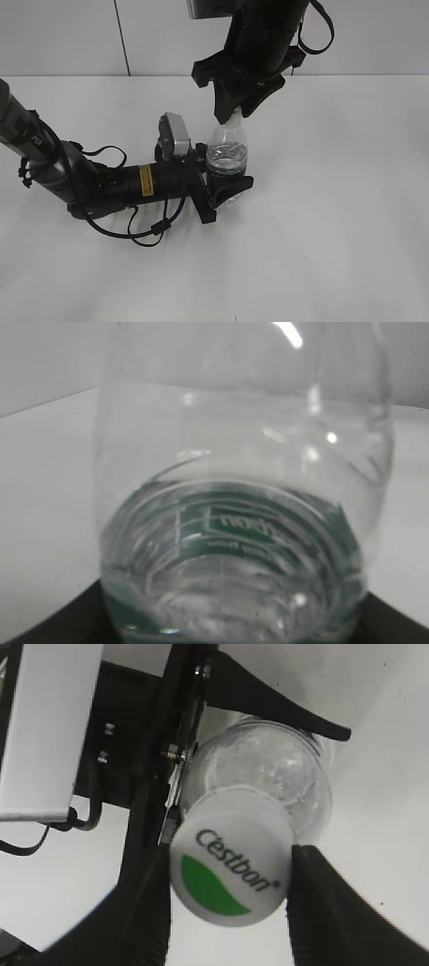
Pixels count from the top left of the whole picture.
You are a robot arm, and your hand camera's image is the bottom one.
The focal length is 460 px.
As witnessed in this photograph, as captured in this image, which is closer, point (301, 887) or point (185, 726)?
point (301, 887)

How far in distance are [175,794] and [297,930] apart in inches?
5.16

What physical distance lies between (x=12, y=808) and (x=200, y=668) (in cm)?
10.2

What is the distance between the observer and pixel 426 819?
26.9 cm

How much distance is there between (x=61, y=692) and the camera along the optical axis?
0.137 m

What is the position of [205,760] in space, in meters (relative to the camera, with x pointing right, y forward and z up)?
(-0.003, 0.174, 0.017)

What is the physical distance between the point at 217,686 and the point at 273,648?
0.083 m

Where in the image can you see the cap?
(231,868)

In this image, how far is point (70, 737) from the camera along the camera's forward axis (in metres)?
0.141

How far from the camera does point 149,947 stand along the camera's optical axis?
0.315 ft

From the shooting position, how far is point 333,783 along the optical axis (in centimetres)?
27.6

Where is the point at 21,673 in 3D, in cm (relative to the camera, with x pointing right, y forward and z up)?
(-5.6, 13.4, 3.8)

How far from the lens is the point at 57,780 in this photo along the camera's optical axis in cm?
14.5

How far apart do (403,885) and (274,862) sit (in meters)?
0.203

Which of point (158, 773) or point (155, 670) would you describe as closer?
point (158, 773)

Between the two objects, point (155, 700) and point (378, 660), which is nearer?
point (155, 700)

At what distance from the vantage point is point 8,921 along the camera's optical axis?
1.152ft

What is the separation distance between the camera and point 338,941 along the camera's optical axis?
3.02 inches
